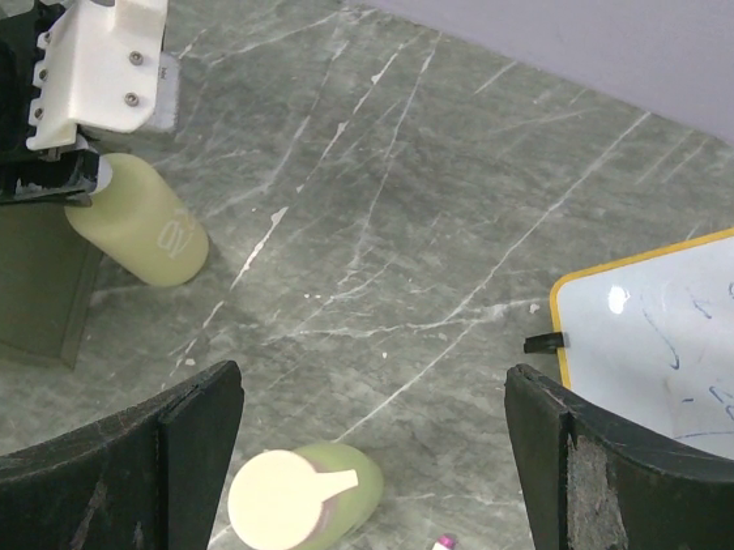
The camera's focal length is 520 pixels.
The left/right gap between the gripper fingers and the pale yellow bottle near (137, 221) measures 19.4 cm left.
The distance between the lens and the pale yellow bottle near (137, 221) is 39.4 cm.
